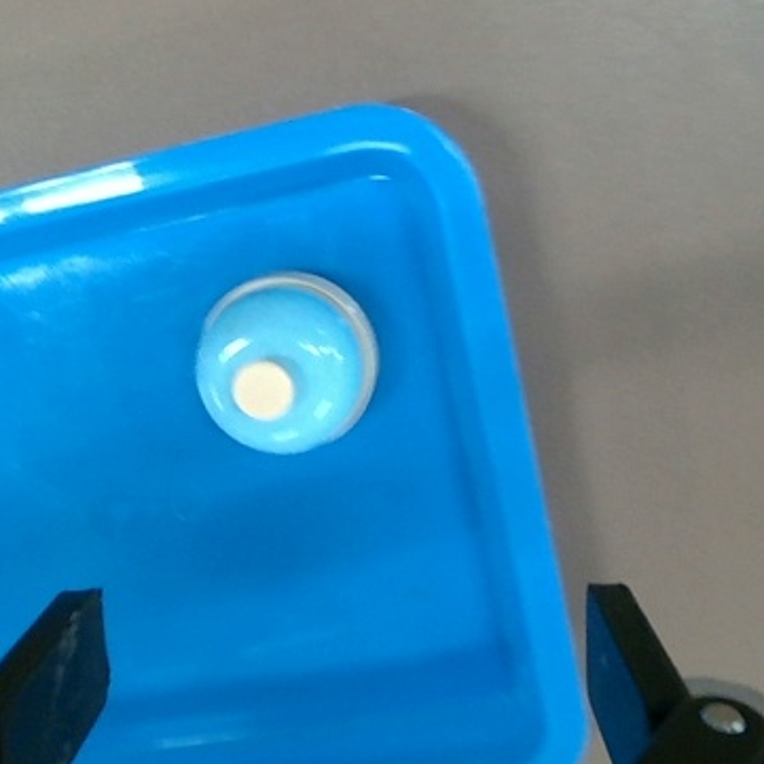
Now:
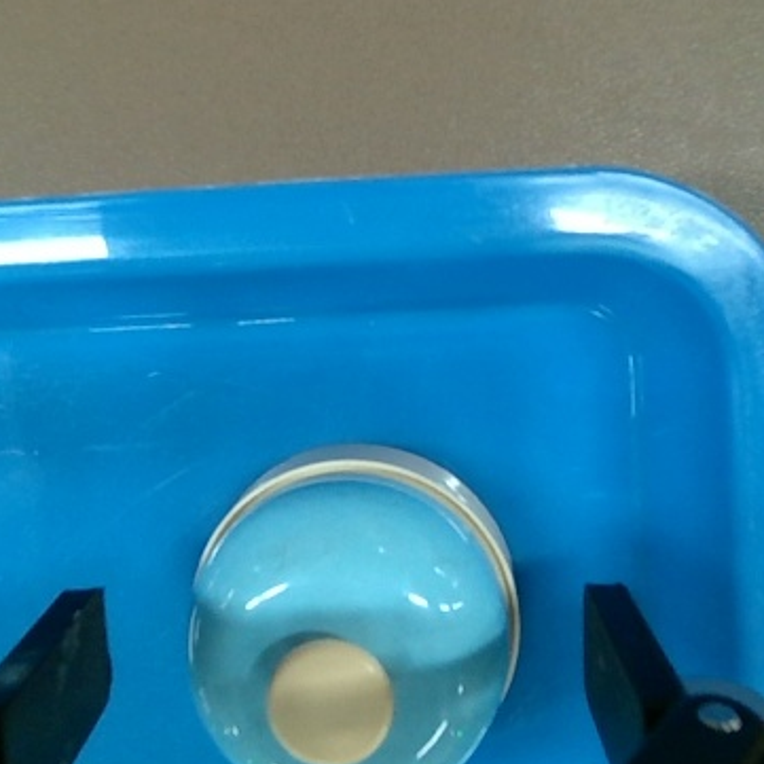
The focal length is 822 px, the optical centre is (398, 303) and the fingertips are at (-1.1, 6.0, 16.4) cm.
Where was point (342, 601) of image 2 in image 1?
[267, 347]
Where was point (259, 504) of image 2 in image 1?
[224, 307]
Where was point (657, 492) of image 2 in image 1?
[429, 274]
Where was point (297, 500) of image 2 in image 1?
[242, 304]
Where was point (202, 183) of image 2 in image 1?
[166, 141]
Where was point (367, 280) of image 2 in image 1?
[255, 183]
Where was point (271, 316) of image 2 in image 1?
[217, 209]
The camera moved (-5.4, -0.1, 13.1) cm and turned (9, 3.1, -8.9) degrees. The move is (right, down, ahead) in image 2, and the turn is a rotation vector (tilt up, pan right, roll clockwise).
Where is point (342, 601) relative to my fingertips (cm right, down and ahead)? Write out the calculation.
Match in image 1: (267, 347)
Lens distortion: small
Without the rotation = (267, 347) rotated by (-9, -3.1, 8.9) degrees = (202, 454)
Shift in y = 454 − 601 = -147 px
Pixels from centre = 454 − 303 = 151 px
Depth = (focal length × move down − pixels from centre × move ahead) ÷ shift = (822 × (-0.1) − 151 × 13.1) ÷ (-147) = (-82.2 − 1978.1) ÷ (-147) = -2060.3 ÷ (-147) = 14.0 cm
Right of the camera = (x − centre x) × depth ÷ focal length = (342 − 398) × 14.0 ÷ 822 = -1.0 cm
Down from the camera = (y − centre y) × depth ÷ focal length = (601 − 303) × 14.0 ÷ 822 = 5.1 cm
From the fingertips = (right, down, depth) − fingertips = (-1.0, 5.1, 14.0) − (-1.1, 6.0, 16.4) = (0.1, -0.9, -2.4) cm
Between the fingers? maybe
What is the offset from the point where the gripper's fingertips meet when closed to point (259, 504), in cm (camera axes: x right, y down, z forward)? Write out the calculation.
Match in image 1: (224, 307)
Lens distortion: small
Without the rotation = (224, 307) rotated by (-9, -3.1, 8.9) degrees = (166, 406)
Shift in y = 406 − 504 = -98 px
Pixels from centre = 406 − 303 = 103 px
Depth = (focal length × move down − pixels from centre × move ahead) ÷ shift = (822 × (-0.1) − 103 × 13.1) ÷ (-98) = (-82.2 − 1349.3) ÷ (-98) = -1431.5 ÷ (-98) = 14.6 cm
Right of the camera = (x − centre x) × depth ÷ focal length = (259 − 398) × 14.6 ÷ 822 = -2.5 cm
Down from the camera = (y − centre y) × depth ÷ focal length = (504 − 303) × 14.6 ÷ 822 = 3.6 cm
From the fingertips = (right, down, depth) − fingertips = (-2.5, 3.6, 14.6) − (-1.1, 6.0, 16.4) = (-1.4, -2.4, -1.8) cm
Between the fingers? no
